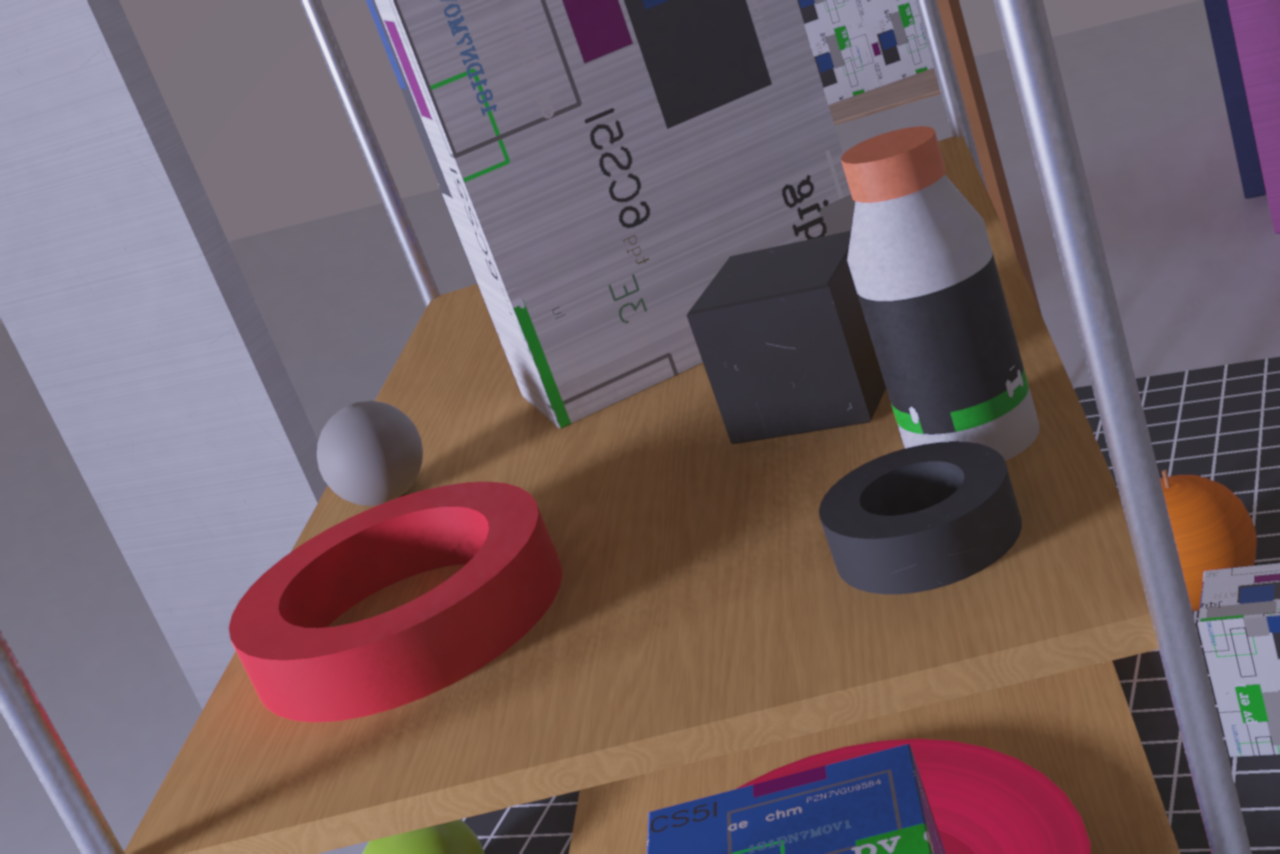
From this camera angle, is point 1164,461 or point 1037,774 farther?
point 1164,461

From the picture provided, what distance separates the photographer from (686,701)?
468mm

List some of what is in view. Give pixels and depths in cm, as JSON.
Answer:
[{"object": "bottle", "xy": [934, 299], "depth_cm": 51.3}]

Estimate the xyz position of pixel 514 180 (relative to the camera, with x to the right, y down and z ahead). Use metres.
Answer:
(-0.050, -0.098, 0.660)

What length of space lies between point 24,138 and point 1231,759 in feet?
5.575

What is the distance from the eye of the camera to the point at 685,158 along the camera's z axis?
2.235 feet

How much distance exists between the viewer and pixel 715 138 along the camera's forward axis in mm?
683

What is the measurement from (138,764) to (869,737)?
198.3cm

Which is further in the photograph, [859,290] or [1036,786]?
[1036,786]

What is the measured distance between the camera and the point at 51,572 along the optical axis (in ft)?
11.802

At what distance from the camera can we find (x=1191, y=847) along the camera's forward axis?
773 millimetres

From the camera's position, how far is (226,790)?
51.0 centimetres

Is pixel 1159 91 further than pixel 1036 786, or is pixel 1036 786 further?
pixel 1159 91

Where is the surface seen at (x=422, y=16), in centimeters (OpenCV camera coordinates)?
(-8.2, -15.6, 63.2)

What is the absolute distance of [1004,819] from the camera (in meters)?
0.801

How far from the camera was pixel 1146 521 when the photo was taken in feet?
1.362

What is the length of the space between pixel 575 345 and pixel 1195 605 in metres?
0.427

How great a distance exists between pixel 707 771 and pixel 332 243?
4.924 metres
